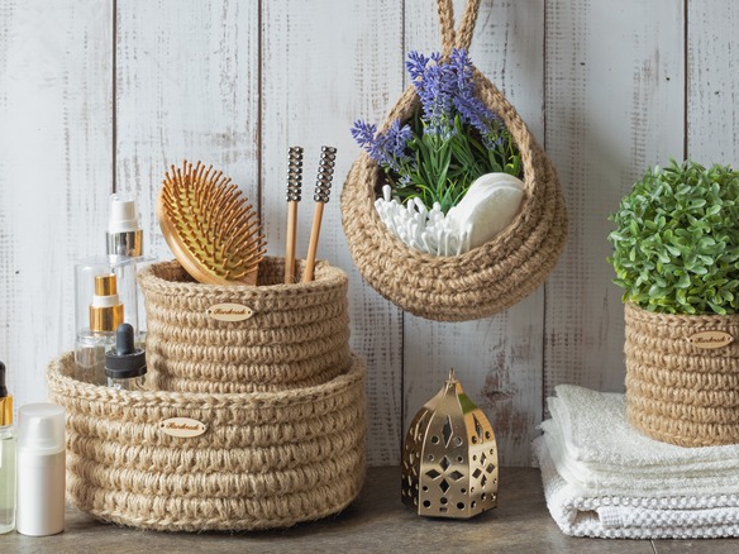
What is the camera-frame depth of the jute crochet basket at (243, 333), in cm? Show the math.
Opposite edges: (146, 329), (350, 320)
True size parallel to the image plane ~ 18.0 cm
Size in pixels = sqrt((350 - 146)**2 + (329 - 320)**2) = 204 px
Focal length ~ 1070 px
Depth = focal length * true size / size in pixels = 1070 * 18.0 / 204 = 94.4 cm
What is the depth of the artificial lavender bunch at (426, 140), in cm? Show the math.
Opposite edges: (406, 54), (474, 182)
True size parallel to the image plane ~ 13.8 cm
Size in pixels = sqrt((474 - 406)**2 + (182 - 54)**2) = 145 px
Depth = focal length * true size / size in pixels = 1070 * 13.8 / 145 = 101.8 cm
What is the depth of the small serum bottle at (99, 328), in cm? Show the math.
Opposite edges: (103, 272), (96, 384)
True size parallel to the image plane ~ 10.6 cm
Size in pixels = sqrt((103 - 96)**2 + (384 - 272)**2) = 112 px
Depth = focal length * true size / size in pixels = 1070 * 10.6 / 112 = 101.3 cm
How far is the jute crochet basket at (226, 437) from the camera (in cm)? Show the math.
Opposite edges: (66, 441), (365, 445)
True size parallel to the image plane ~ 25.9 cm
Size in pixels = sqrt((365 - 66)**2 + (445 - 441)**2) = 299 px
Depth = focal length * true size / size in pixels = 1070 * 25.9 / 299 = 92.7 cm
